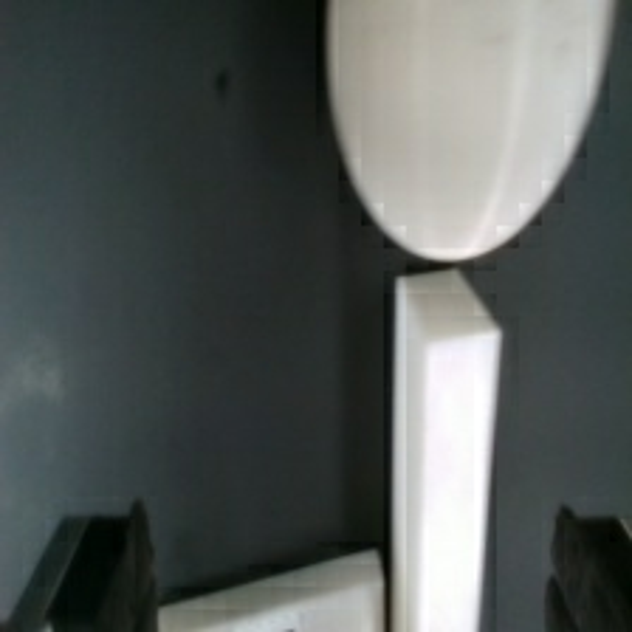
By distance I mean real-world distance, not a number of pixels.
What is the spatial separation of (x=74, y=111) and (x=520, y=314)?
0.477 ft

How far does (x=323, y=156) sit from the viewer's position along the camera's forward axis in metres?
0.14

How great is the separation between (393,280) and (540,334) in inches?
2.21

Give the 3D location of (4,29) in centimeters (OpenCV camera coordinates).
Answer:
(-8.5, -4.2, 11.8)

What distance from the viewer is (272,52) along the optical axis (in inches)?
5.03

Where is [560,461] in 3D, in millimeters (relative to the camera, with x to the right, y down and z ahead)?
(92, 33, 172)

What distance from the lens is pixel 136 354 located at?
142mm

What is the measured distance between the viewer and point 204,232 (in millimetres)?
137

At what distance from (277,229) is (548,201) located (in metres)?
0.09

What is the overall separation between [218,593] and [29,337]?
79 mm

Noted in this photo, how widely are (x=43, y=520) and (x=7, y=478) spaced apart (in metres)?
0.01

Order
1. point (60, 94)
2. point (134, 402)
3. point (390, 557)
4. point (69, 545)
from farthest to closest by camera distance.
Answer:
point (390, 557)
point (134, 402)
point (60, 94)
point (69, 545)

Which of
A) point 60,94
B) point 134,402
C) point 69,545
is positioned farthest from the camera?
point 134,402

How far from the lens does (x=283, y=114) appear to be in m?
0.13

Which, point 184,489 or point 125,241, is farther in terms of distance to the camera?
point 184,489

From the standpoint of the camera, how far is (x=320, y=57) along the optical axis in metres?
0.13

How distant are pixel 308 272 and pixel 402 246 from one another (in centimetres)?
3.1

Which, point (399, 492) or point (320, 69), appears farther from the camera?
point (399, 492)

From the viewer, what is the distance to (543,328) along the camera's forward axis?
159 millimetres

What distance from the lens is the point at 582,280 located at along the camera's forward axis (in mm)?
157

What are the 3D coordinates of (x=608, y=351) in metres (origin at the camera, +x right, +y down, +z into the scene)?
(0.105, 0.008, 0.164)

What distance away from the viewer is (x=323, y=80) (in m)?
0.13

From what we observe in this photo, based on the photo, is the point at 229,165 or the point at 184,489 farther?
the point at 184,489
